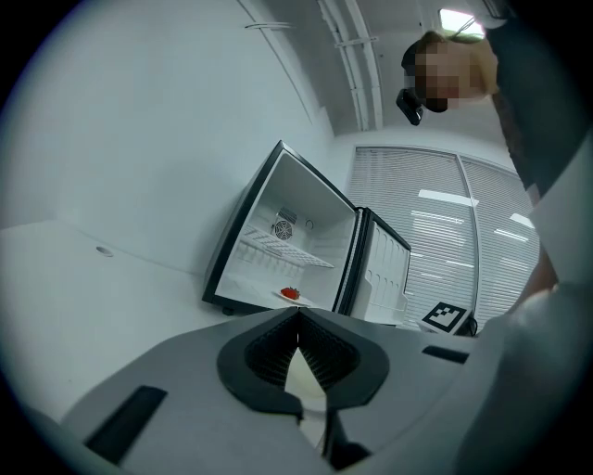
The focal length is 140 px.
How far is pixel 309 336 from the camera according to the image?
0.290 feet

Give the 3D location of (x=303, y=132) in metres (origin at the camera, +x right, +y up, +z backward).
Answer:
(0.057, 0.853, -0.972)

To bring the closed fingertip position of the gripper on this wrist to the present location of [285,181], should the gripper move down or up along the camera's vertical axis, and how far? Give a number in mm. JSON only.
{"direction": "up", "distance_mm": 260}

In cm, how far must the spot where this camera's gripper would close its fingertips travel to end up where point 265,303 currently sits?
27.2

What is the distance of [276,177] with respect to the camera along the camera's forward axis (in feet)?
1.588

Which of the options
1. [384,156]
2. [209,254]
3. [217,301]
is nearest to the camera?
[217,301]

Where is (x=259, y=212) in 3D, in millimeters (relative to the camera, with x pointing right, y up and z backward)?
(-146, 100, -545)

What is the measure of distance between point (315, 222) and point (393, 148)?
4.221 ft

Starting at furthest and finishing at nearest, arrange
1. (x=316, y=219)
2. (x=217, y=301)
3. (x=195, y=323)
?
(x=316, y=219)
(x=217, y=301)
(x=195, y=323)

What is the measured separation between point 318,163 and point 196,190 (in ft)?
3.538

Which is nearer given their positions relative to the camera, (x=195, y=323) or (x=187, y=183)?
(x=195, y=323)

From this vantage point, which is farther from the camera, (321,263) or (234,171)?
(234,171)

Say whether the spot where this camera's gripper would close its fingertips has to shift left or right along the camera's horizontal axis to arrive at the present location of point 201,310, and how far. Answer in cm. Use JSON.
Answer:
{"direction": "left", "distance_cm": 22.7}

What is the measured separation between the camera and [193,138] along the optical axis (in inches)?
15.96

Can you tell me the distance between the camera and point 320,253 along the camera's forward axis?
612mm

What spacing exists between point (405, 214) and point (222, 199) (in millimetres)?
1257

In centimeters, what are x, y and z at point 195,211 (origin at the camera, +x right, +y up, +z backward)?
(-39.6, 10.5, -47.8)

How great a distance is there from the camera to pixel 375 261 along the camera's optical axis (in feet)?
1.700

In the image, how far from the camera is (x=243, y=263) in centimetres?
49.8

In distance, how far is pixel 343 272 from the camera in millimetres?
492

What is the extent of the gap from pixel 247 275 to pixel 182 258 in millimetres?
270

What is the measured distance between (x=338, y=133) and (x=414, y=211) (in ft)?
4.346

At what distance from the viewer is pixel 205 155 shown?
0.464 m

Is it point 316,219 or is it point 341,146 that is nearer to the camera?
point 316,219

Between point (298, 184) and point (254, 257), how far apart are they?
12.72 inches

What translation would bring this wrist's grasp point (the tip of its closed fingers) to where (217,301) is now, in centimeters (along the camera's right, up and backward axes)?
(-17.8, -8.3, -15.3)

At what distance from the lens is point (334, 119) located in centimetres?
145.5
